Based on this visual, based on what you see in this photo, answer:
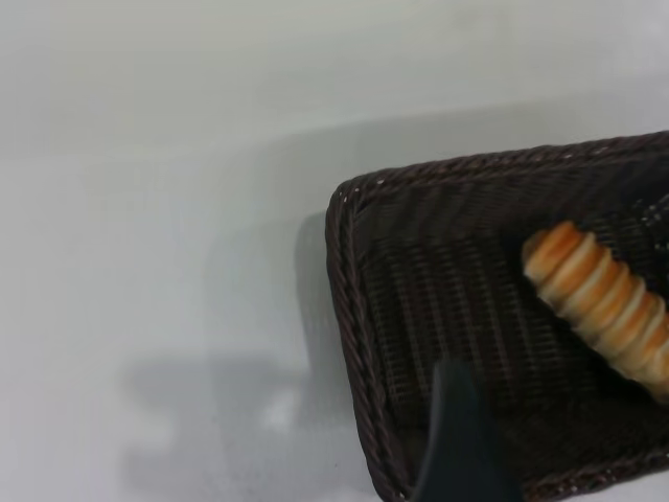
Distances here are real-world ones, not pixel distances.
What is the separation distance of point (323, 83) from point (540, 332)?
0.229 m

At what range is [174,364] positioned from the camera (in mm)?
392

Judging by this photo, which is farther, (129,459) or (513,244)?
(513,244)

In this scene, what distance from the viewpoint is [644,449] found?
1.127 feet

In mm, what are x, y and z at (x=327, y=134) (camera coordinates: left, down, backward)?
(10, -87, -452)

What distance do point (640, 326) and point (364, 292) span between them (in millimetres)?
163

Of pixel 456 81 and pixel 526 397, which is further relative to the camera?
pixel 456 81

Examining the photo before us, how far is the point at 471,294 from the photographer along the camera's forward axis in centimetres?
41.7

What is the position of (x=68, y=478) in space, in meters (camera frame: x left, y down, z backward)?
(0.154, 0.125, -0.365)

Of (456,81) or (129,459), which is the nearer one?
(129,459)

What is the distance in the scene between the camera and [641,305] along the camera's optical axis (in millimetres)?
378

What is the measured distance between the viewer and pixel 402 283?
0.410 meters

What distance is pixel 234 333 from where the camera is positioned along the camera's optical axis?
404 millimetres

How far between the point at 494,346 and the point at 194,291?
7.67 inches

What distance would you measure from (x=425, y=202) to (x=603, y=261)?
0.118 m

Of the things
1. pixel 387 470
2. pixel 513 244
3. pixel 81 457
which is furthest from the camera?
pixel 513 244

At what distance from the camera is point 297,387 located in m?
0.402

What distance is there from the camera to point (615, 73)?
1.648 ft

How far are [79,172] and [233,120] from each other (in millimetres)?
105

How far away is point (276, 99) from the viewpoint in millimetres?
451

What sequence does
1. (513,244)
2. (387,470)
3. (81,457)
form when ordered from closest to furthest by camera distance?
(387,470) → (81,457) → (513,244)

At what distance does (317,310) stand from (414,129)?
0.499 ft

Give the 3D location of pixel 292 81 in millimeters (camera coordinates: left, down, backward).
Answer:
(35, -126, -457)
